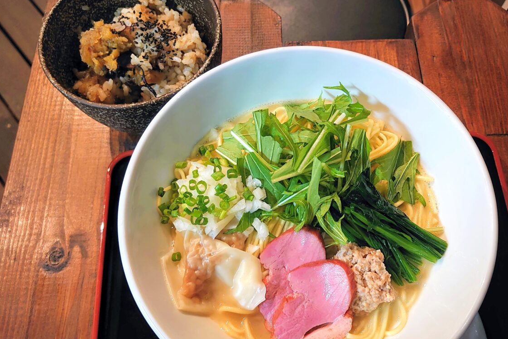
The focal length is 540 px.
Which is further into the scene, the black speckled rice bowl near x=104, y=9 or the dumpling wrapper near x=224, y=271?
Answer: black speckled rice bowl
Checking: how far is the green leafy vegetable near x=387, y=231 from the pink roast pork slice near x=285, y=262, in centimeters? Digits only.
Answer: 5.9
